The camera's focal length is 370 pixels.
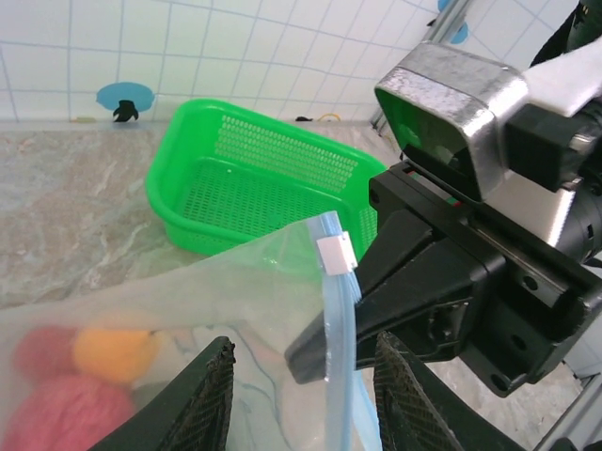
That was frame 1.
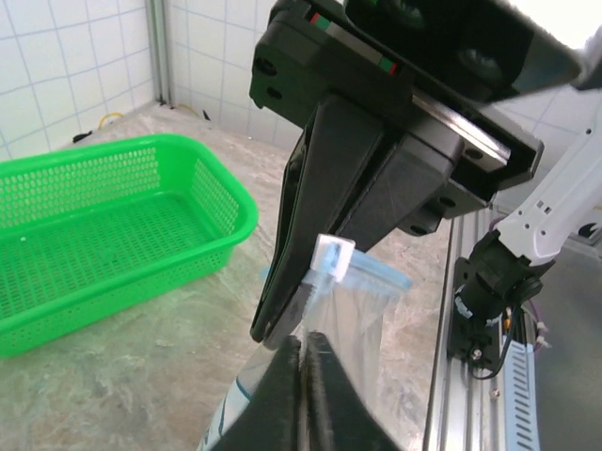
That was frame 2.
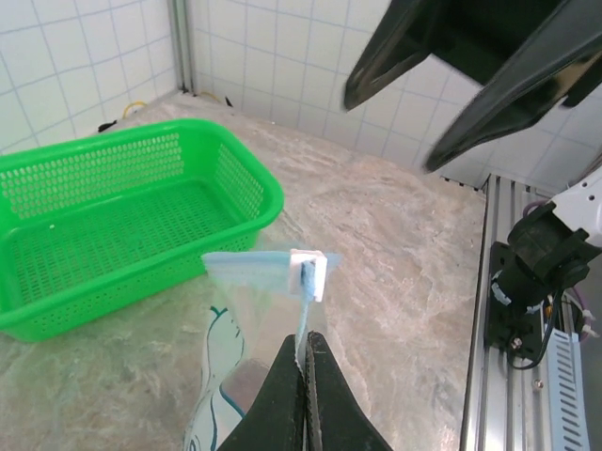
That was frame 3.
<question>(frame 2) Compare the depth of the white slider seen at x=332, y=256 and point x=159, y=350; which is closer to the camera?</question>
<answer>Measured from the camera, the closer of the white slider seen at x=332, y=256 and point x=159, y=350 is the white slider seen at x=332, y=256.</answer>
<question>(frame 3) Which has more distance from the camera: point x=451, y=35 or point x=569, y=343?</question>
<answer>Between point x=569, y=343 and point x=451, y=35, the one lying at greater depth is point x=569, y=343.</answer>
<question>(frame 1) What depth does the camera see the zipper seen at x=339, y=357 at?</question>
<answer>The z-distance from the camera to the zipper seen at x=339, y=357 is 139 mm.</answer>
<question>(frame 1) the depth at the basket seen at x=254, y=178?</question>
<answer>The basket seen at x=254, y=178 appears at a camera distance of 647 mm.</answer>
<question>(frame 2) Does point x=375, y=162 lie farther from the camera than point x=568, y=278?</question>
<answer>No.</answer>
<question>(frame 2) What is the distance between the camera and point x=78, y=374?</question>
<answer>The depth at point x=78, y=374 is 402 mm.</answer>
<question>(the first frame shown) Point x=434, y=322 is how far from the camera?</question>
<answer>Point x=434, y=322 sits 160 mm from the camera.</answer>
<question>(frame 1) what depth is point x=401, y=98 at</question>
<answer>Seen from the camera, point x=401, y=98 lies at a depth of 115 mm.</answer>
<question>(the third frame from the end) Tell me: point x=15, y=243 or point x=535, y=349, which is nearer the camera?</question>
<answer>Between point x=15, y=243 and point x=535, y=349, the lens is nearest to point x=535, y=349.</answer>
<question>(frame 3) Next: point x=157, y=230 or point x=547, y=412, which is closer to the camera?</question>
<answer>Of the two, point x=157, y=230 and point x=547, y=412, the one nearest the camera is point x=547, y=412.</answer>
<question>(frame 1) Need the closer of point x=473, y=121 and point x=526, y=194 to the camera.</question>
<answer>Between point x=473, y=121 and point x=526, y=194, the one more in the foreground is point x=473, y=121.</answer>
